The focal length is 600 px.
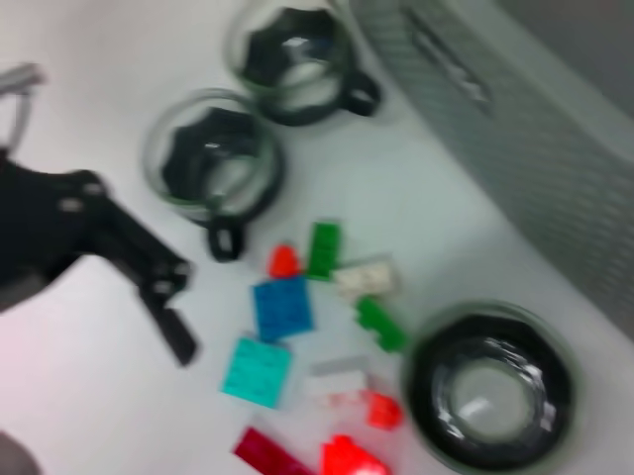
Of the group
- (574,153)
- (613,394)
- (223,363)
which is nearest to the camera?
(574,153)

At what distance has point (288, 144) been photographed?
1.219 ft

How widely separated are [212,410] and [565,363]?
0.180 metres

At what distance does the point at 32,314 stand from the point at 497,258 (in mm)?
281

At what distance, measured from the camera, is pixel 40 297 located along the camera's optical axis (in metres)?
0.379

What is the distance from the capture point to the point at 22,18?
0.473 metres

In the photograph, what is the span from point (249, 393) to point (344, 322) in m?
0.062

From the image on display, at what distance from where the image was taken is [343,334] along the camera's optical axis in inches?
12.66

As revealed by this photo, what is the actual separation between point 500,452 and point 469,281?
8.6 centimetres

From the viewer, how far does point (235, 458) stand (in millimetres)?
314

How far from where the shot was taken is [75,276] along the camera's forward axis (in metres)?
0.378

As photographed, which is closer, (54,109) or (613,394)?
(613,394)

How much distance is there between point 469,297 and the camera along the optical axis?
0.312m

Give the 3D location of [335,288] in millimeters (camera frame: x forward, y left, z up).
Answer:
(330, -7, -26)

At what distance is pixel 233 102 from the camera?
359mm

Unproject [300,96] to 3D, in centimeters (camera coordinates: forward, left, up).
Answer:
(34.3, 1.3, 8.3)

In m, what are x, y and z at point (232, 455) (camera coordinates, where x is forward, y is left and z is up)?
(0.315, 0.047, -0.112)

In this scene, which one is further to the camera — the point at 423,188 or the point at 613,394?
the point at 423,188

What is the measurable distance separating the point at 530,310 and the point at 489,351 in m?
0.033

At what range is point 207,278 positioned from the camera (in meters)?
0.354

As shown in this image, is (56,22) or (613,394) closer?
(613,394)

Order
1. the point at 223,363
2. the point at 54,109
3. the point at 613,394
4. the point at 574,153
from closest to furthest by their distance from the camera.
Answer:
the point at 574,153, the point at 613,394, the point at 223,363, the point at 54,109

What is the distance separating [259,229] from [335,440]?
13.0cm
